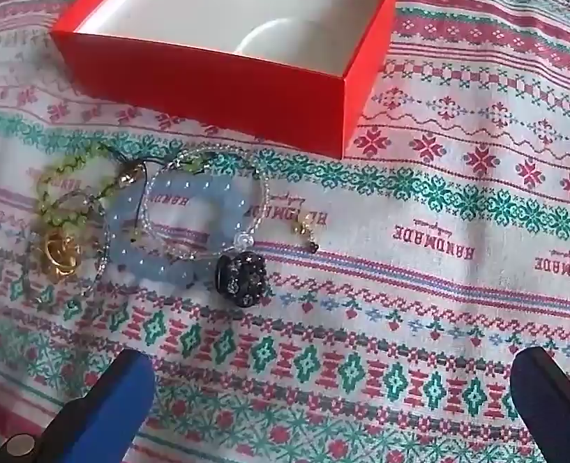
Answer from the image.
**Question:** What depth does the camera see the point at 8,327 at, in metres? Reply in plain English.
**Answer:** The estimated depth of the point at 8,327 from the camera is 0.182 m.

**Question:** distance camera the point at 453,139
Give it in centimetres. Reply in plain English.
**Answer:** Seen from the camera, the point at 453,139 lies at a depth of 20.6 cm.

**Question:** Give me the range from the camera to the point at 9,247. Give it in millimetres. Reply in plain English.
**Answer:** The depth of the point at 9,247 is 206 mm.

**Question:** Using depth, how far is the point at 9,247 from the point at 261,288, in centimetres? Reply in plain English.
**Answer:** From the point at 9,247 to the point at 261,288 it is 14.8 cm.

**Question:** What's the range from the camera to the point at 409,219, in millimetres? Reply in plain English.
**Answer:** The point at 409,219 has a depth from the camera of 191 mm.

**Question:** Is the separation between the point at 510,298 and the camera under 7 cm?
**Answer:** no

